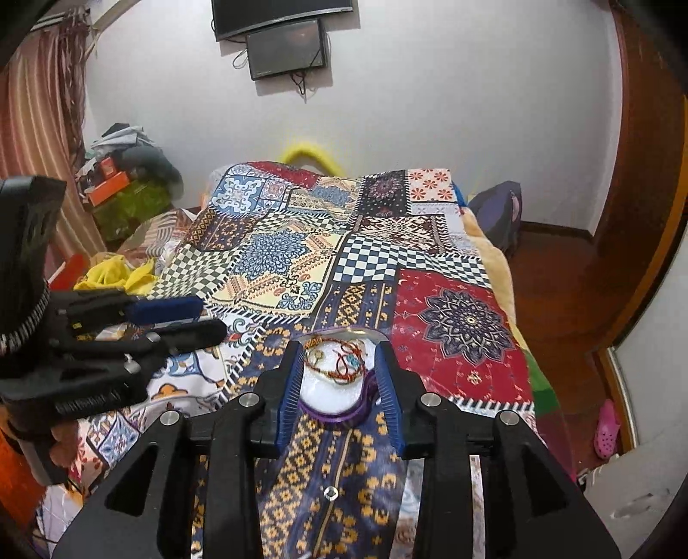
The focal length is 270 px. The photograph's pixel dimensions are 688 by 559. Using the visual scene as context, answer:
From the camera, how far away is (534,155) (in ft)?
3.557

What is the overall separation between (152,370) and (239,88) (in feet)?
5.118

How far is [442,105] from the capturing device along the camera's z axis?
3.432 ft

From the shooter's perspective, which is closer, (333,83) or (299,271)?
(299,271)

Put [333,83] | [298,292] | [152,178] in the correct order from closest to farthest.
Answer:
[298,292] → [333,83] → [152,178]

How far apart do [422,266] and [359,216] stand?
0.305 m

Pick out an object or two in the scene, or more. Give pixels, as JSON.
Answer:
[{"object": "monitor", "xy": [286, 47]}]

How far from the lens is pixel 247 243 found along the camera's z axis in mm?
464

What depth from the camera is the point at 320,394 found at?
0.212 metres

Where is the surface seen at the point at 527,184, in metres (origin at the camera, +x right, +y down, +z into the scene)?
(1.164, -0.604, 1.218)

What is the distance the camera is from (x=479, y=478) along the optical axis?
0.139m

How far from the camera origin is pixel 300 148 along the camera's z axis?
131.4 cm

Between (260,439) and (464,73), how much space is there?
1.528 m

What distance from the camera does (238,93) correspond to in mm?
1118

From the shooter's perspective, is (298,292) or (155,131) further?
(155,131)

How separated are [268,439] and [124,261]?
2.947 feet

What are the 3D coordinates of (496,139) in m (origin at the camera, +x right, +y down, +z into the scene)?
(0.875, -0.791, 1.094)

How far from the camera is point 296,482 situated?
0.168 m
